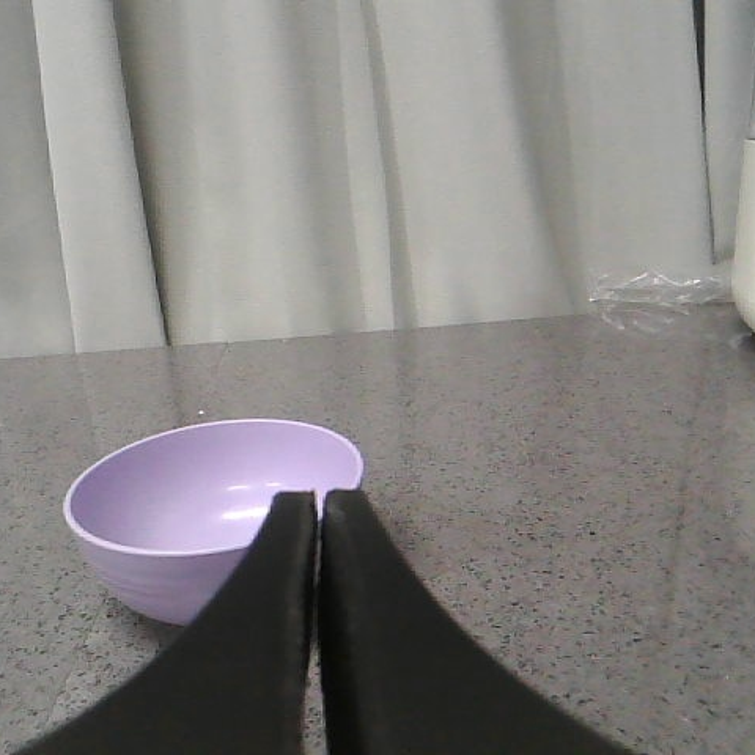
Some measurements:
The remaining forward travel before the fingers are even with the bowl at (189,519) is 0.24 m.
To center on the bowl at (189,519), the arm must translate left.
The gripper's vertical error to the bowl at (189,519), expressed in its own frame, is 0.15 m down.
